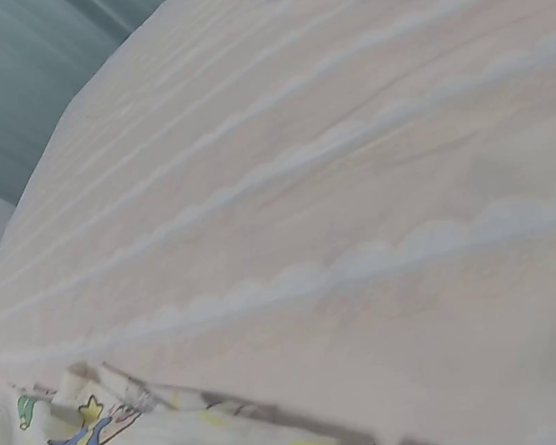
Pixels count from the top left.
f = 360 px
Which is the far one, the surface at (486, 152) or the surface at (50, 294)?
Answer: the surface at (50, 294)
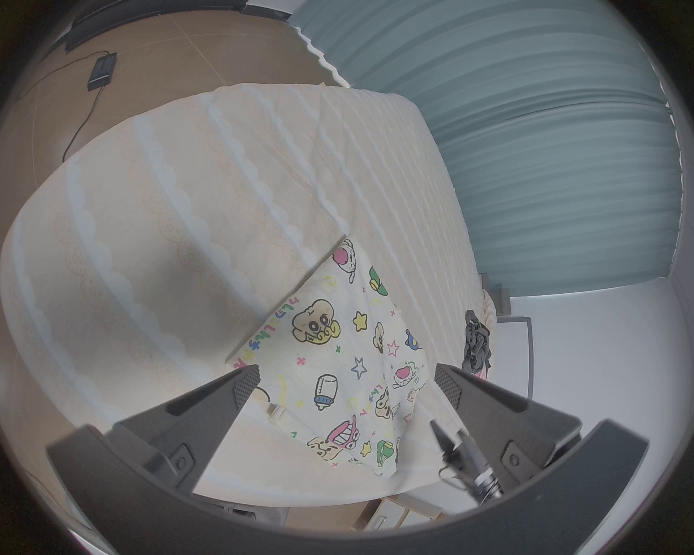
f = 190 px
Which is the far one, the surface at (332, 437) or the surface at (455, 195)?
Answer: the surface at (455, 195)
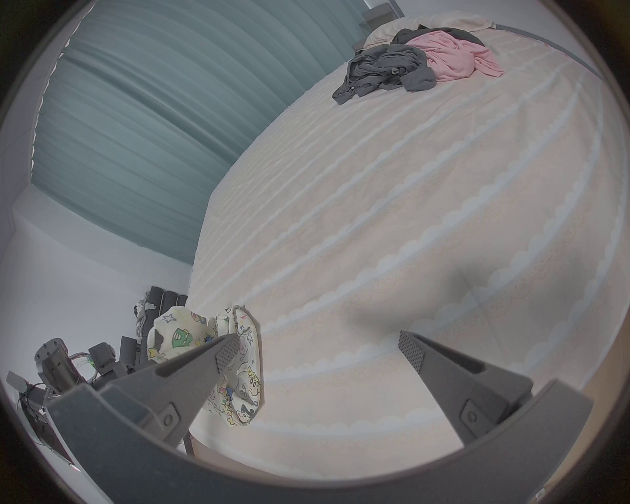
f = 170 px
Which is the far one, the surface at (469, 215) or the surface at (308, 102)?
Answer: the surface at (308, 102)
